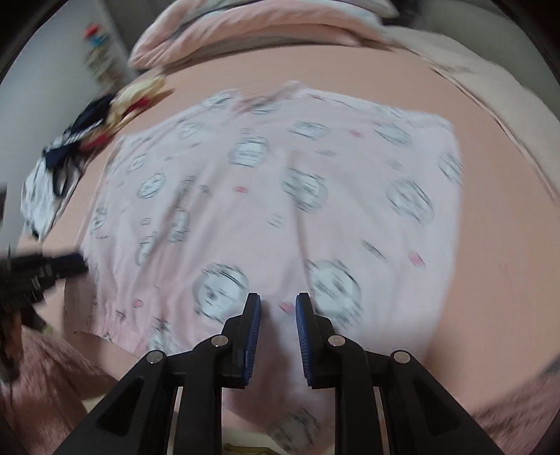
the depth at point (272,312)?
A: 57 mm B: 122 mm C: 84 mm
B
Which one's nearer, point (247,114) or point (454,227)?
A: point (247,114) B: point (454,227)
B
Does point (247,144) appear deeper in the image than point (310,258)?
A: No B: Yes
B
